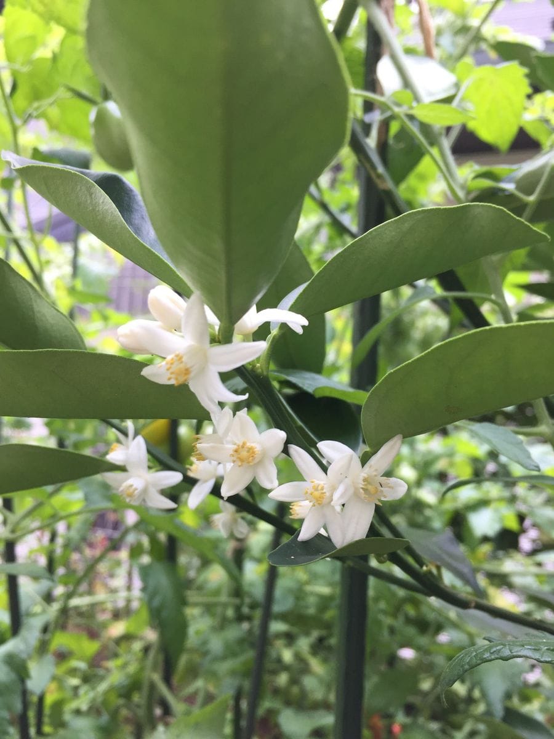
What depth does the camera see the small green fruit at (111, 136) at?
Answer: 32.4cm from the camera.
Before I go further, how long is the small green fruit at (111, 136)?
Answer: Best guess, 2.7cm.
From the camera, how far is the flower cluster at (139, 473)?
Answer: That's 25.4cm.
